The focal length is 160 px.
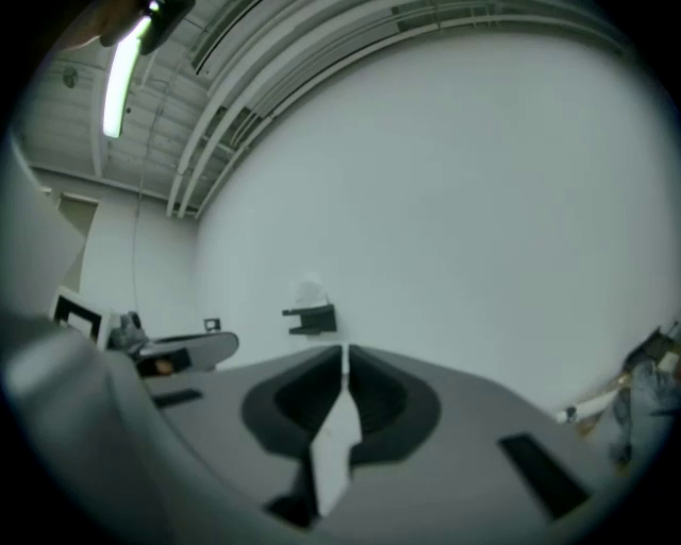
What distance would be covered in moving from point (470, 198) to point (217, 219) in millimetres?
1954

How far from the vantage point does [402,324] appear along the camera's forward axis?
42.5 centimetres

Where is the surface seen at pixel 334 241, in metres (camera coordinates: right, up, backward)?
(-0.034, 0.097, -0.569)

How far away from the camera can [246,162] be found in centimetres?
117.9

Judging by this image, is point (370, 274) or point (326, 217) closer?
point (370, 274)

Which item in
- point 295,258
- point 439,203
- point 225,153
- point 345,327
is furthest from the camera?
point 225,153

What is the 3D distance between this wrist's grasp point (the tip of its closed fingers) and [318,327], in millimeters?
491

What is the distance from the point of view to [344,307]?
524mm

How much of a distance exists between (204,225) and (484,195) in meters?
2.633

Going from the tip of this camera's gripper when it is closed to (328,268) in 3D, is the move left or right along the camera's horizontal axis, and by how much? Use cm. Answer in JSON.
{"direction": "left", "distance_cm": 5.0}

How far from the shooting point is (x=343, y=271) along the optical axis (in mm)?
540

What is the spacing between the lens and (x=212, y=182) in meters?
1.792

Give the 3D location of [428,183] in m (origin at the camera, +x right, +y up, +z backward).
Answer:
(0.255, 0.256, -0.419)

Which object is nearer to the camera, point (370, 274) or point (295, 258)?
point (370, 274)

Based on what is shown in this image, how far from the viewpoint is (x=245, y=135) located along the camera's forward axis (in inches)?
43.38

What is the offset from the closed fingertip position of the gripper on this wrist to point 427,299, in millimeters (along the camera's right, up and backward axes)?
(231, -32, -292)

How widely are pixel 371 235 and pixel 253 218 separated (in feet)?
2.629

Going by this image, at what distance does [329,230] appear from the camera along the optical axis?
58.7 centimetres

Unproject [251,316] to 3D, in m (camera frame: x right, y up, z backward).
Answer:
(-0.525, -0.276, -0.815)

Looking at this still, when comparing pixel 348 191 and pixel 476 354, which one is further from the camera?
pixel 348 191

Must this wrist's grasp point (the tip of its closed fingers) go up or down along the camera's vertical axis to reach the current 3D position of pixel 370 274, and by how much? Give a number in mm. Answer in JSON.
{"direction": "up", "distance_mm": 34}

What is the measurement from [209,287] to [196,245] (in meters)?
1.175

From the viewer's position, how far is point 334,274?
55.5 centimetres

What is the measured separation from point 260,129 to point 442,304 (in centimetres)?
169.2

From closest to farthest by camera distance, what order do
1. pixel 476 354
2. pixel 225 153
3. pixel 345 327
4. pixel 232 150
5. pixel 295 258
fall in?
1. pixel 476 354
2. pixel 345 327
3. pixel 295 258
4. pixel 232 150
5. pixel 225 153

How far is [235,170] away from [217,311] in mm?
1374

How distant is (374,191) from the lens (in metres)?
0.508
